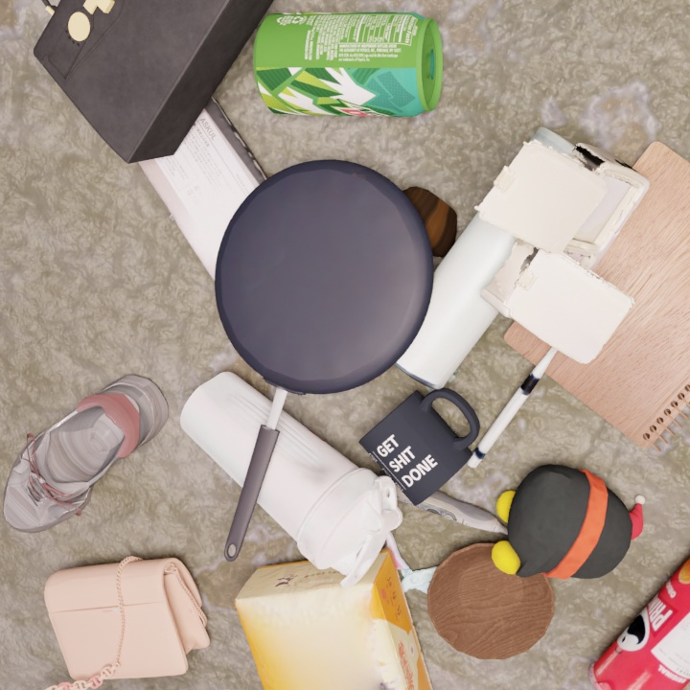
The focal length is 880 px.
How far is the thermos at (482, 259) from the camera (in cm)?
73.7
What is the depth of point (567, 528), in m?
0.71
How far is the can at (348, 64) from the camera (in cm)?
73.9
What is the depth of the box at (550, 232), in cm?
63.7
